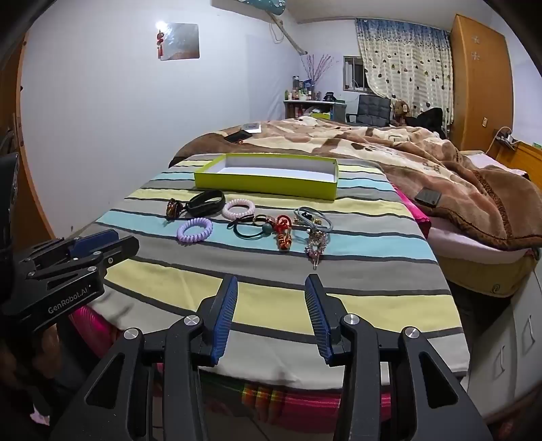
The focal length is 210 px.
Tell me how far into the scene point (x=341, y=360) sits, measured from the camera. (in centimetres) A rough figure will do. Its depth is about 7 cm.
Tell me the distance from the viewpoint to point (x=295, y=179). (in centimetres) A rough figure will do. I'd say 34 cm.
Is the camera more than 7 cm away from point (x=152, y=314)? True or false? true
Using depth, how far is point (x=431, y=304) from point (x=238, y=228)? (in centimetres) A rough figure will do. My estimate is 26 cm.
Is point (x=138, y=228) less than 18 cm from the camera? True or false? false
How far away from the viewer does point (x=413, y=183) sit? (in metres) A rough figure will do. The depth is 0.61 m.
